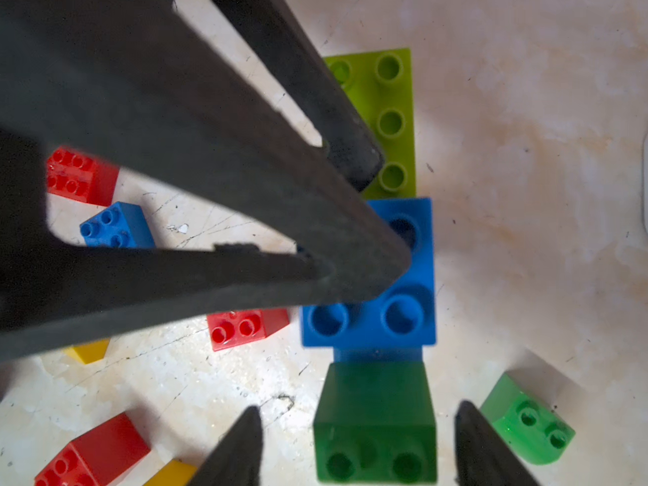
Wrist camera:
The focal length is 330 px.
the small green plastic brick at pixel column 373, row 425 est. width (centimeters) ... 3.0
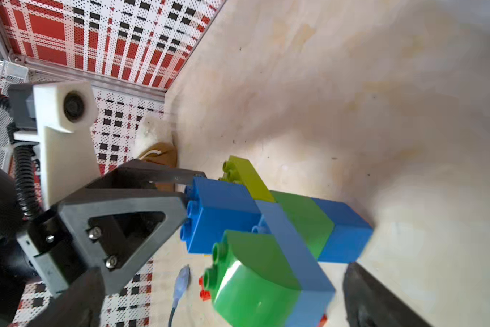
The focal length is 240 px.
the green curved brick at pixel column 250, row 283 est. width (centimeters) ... 4.2
